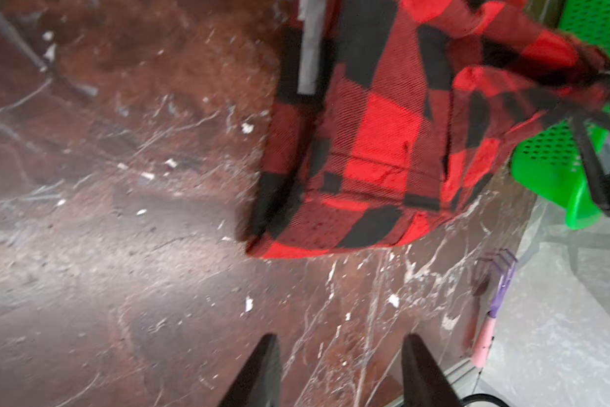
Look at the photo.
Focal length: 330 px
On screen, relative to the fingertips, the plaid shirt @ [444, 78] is higher.
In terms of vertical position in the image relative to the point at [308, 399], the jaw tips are further up.
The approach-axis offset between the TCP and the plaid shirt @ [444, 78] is 5.7 in.
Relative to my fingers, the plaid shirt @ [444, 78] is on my right.
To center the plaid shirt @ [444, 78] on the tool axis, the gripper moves 2.6 in right and 1.6 in up.
